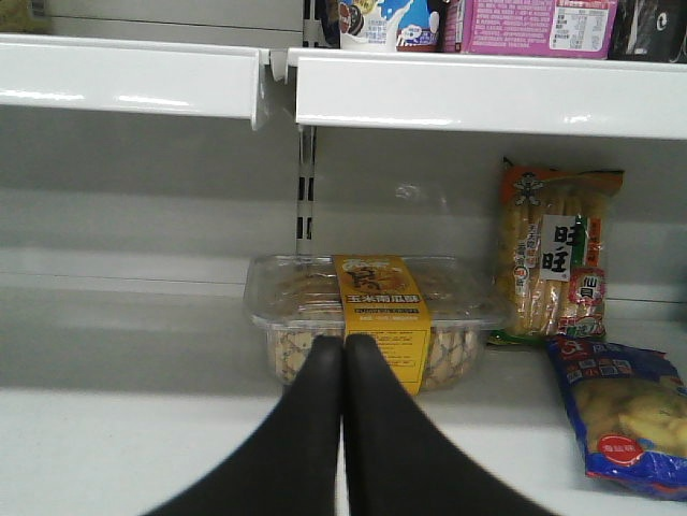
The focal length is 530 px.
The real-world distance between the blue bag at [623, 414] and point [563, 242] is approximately 0.206 m.
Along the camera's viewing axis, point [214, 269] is 0.664 m out.
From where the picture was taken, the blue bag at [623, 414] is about 0.432 m away.
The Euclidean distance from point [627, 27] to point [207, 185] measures 0.462 m.
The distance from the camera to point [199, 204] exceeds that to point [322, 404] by 0.550 m.
